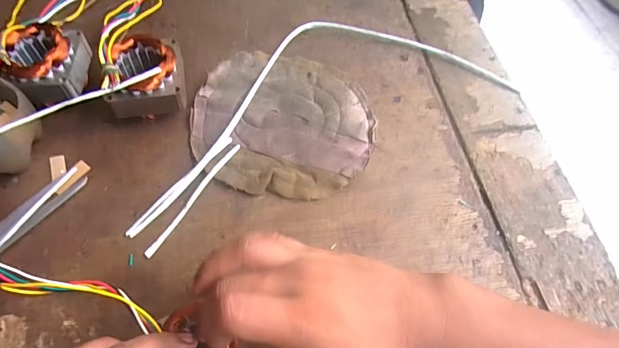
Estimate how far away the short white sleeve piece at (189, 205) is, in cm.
35.0
